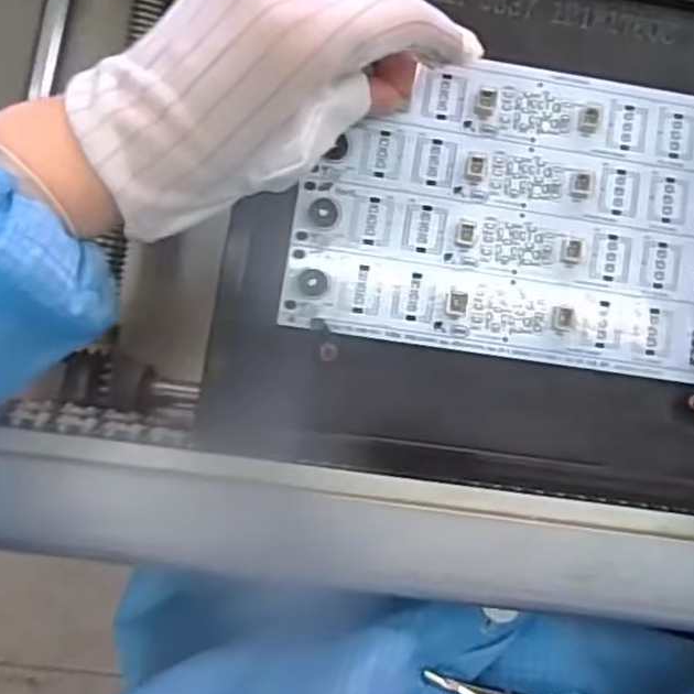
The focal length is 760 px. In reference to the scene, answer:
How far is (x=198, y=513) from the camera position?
349 millimetres

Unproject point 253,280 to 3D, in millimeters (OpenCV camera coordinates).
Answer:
(-36, -31, 331)

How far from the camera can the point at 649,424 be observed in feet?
1.073

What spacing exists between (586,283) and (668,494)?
0.098m

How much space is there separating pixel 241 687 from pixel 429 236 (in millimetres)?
196

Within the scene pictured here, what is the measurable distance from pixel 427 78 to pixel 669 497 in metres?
0.213

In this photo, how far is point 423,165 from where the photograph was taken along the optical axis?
328mm

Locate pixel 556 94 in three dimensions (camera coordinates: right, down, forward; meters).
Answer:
(0.097, -0.116, 0.322)

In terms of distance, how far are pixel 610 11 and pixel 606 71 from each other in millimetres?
27

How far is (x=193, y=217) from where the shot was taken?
28.3cm

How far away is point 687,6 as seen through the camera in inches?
12.19

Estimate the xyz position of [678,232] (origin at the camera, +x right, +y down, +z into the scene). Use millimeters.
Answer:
(152, -52, 321)

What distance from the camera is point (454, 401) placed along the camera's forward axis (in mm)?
332

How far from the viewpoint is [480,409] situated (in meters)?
0.332

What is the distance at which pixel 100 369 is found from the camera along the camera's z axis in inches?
16.08

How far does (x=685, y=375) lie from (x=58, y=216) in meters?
0.256

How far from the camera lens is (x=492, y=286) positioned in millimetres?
330
